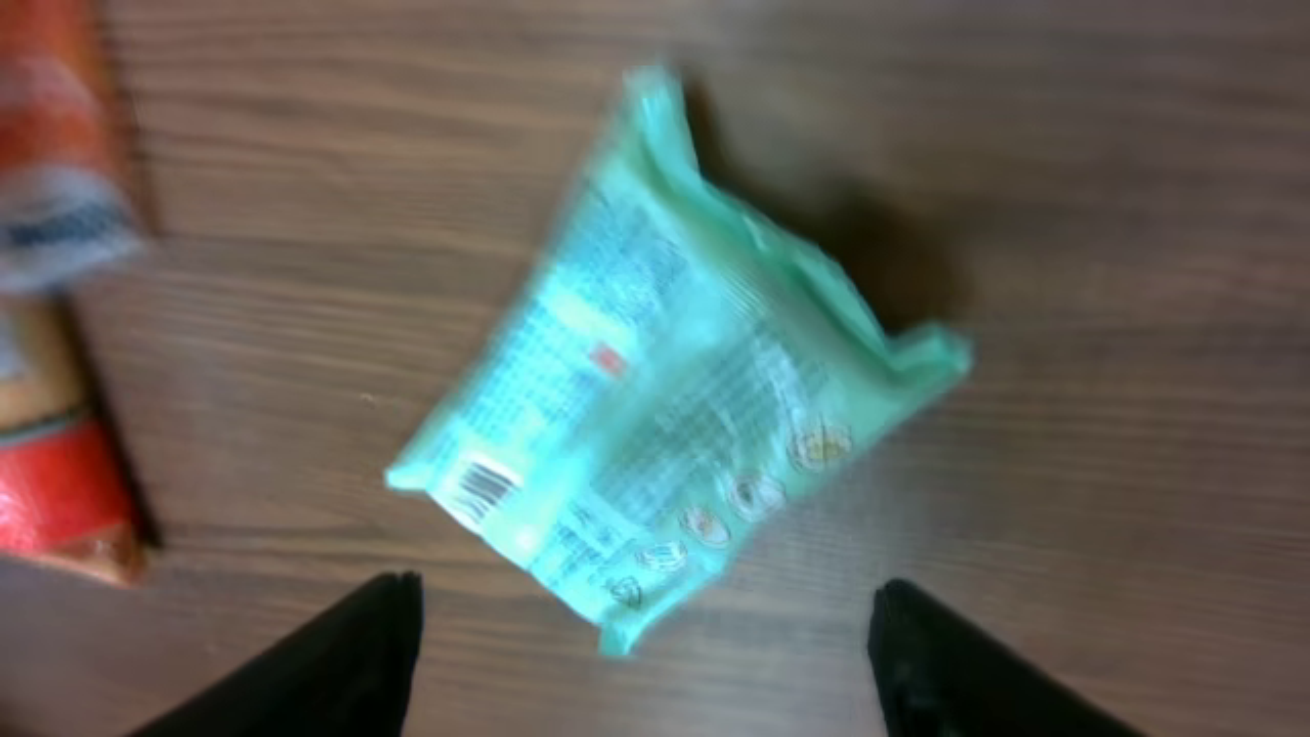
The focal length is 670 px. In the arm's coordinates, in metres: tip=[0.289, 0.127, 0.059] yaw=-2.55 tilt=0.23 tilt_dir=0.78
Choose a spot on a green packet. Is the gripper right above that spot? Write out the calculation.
Green packet: at (656, 389)
Going straight down, the gripper lands at: (697, 449)
Offset right in the image ≈ -0.009 m
Offset up in the image ≈ 0.011 m
Image right, in the arm's axes = (cos(yaw), sin(yaw)) = (cos(-2.55), sin(-2.55)) = (-0.830, -0.558)
Image up, in the arm's axes = (-sin(yaw), cos(yaw)) = (0.558, -0.830)
Move = offset right · image right + offset up · image up = -0.009 · (-0.830, -0.558) + 0.011 · (0.558, -0.830) = (0.014, -0.004) m
Target = tip + move = (0.289, 0.127) + (0.014, -0.004) = (0.303, 0.123) m
Length of the move = √(0.014² + (-0.004)²) = 0.015 m
Lined up (within 0.02 m)? 0.015 < 0.02, so yes
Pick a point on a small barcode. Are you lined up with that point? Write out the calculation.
Small barcode: at (484, 486)
Going straight down, the gripper lands at: (697, 449)
Offset right in the image ≈ -0.049 m
Offset up in the image ≈ -0.020 m
Image right, in the arm's axes = (cos(yaw), sin(yaw)) = (cos(-2.55), sin(-2.55)) = (-0.830, -0.558)
Image up, in the arm's axes = (-sin(yaw), cos(yaw)) = (0.558, -0.830)
Move = offset right · image right + offset up · image up = -0.049 · (-0.830, -0.558) + (-0.020) · (0.558, -0.830) = (0.030, 0.044) m
Target = tip + move = (0.289, 0.127) + (0.030, 0.044) = (0.319, 0.171) m
Length of the move = √(0.030² + 0.044²) = 0.053 m
Lined up (within 0.02 m)? 0.053 ≥ 0.02, so no
